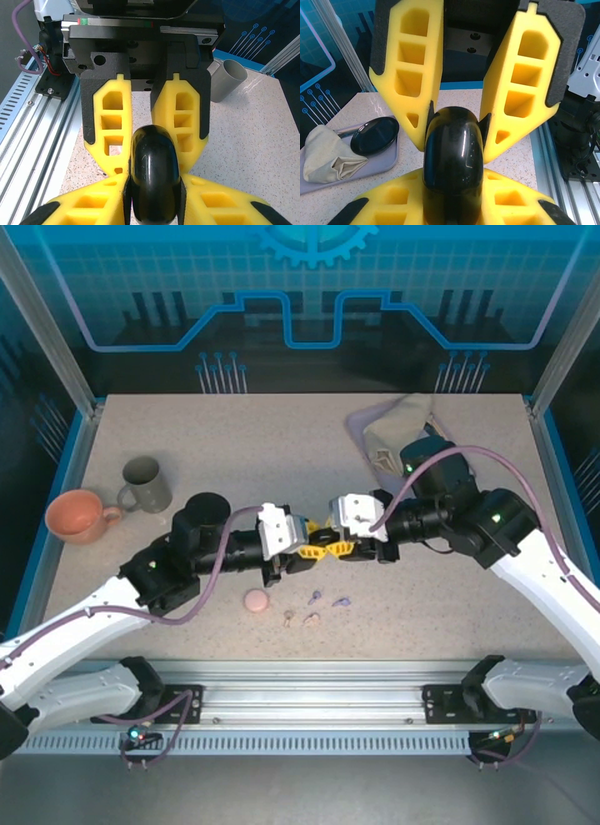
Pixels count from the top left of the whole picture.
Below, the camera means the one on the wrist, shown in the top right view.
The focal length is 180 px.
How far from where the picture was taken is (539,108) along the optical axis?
72mm

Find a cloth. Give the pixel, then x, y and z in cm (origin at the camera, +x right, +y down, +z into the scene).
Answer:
[325,157], at (-34.5, 12.5, 50.2)

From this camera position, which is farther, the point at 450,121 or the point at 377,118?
the point at 377,118

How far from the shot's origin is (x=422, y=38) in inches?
2.73

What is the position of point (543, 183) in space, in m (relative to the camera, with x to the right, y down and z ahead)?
(0.194, 0.146, 0.374)

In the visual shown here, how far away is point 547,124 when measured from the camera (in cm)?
49.1

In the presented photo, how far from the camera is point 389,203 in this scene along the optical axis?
72 millimetres

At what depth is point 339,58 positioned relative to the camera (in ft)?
2.412

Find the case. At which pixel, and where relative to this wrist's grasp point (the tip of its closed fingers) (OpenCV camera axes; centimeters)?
[452,155], offset (0.0, -2.1, -3.7)

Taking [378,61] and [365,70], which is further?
[365,70]

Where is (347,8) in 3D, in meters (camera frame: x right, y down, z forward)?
(-0.369, -0.375, 0.654)

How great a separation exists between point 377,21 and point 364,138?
0.542 metres

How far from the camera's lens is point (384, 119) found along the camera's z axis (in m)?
0.589

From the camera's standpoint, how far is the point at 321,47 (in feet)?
2.174

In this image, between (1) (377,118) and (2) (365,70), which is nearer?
(1) (377,118)

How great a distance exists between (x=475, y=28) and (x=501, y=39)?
0.030m

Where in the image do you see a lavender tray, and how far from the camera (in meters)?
(386, 161), 0.484 meters

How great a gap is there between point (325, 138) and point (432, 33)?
61.1cm

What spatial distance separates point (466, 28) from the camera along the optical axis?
0.361 ft

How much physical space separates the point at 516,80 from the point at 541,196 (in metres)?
0.048
